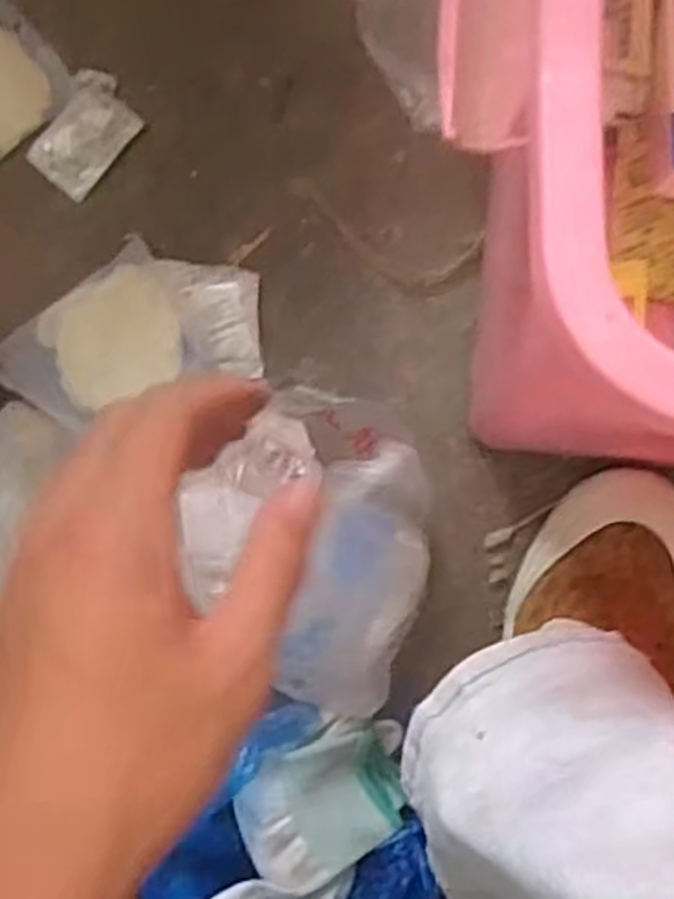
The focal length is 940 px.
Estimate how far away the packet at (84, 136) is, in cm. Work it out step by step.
Opposite edges: (116, 81), (40, 174)
True span ≈ 7.1 cm
Span in pixels = √((116 − 40)² + (174 − 81)²) = 120 px
Distance = focal length × true span / span in pixels = 940 × 7.1 / 120 = 55.6 cm
